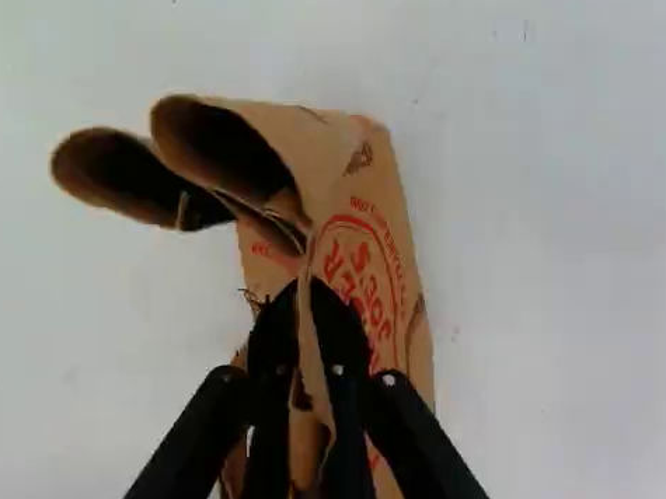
Which of the spot at (x=617, y=397) or the spot at (x=281, y=31) is the shorter distance from the camera?
[a] the spot at (x=281, y=31)
[b] the spot at (x=617, y=397)
a

Report the depth value at the spot at (x=189, y=44).
[a] 489 millimeters
[b] 1215 millimeters
[c] 771 millimeters
[d] 311 millimeters
d

The spot at (x=246, y=16): less than 400 millimeters from camera?
[a] No
[b] Yes
b

Estimate depth: the spot at (x=290, y=58).
[a] 1265 millimeters
[b] 631 millimeters
[c] 315 millimeters
[d] 2537 millimeters
c

Tell me the distance from the viewpoint to the spot at (x=125, y=226).
[a] 168 millimeters
[b] 349 millimeters
b

Distance of the spot at (x=476, y=14) from the lens?
[a] 307 millimeters
[b] 565 millimeters
a

